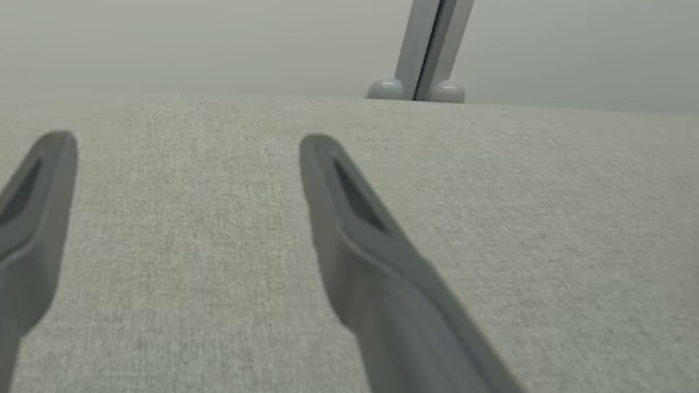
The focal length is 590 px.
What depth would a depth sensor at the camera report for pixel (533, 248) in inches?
11
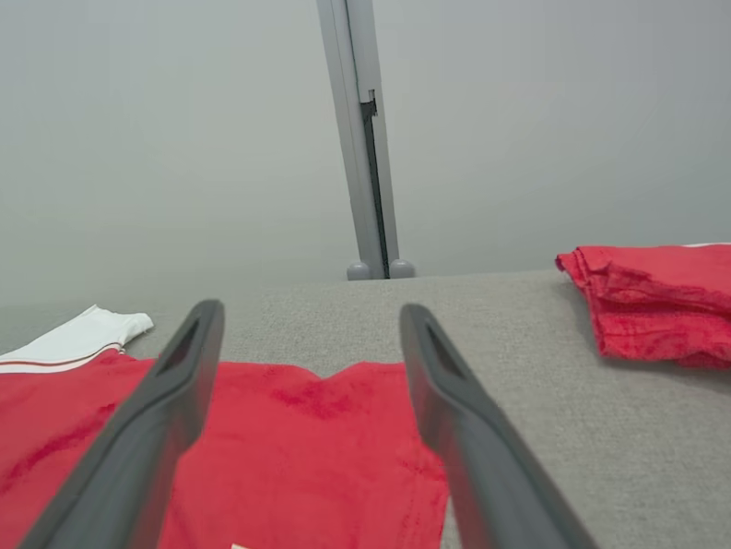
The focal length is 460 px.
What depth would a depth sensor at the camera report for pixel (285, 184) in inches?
28
